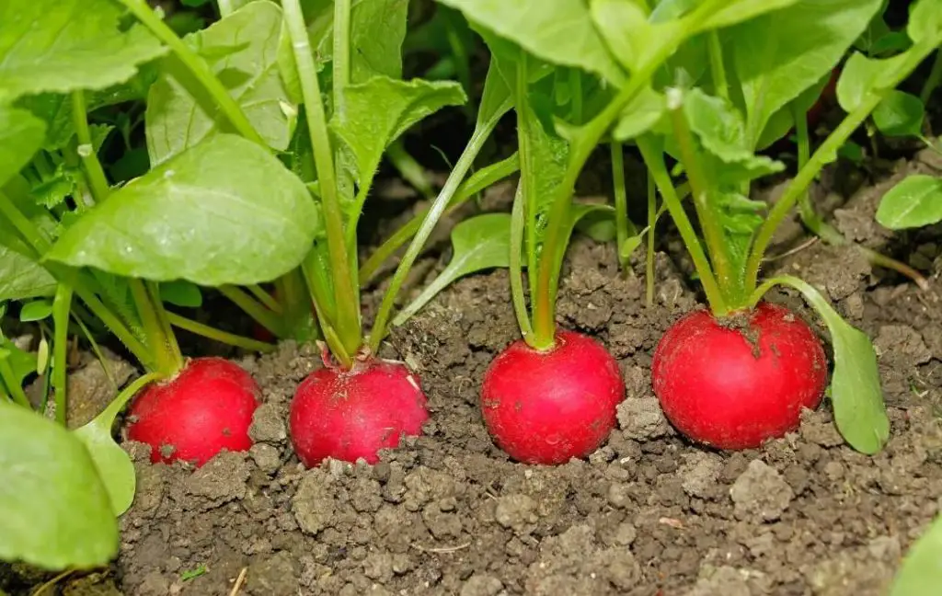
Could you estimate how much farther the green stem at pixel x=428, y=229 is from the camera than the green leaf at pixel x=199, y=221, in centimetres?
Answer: 4.7
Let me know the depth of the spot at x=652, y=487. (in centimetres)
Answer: 30.0
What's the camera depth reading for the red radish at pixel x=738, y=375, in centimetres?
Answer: 29.1
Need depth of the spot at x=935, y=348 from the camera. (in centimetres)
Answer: 31.6
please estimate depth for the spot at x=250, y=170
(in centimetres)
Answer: 27.6
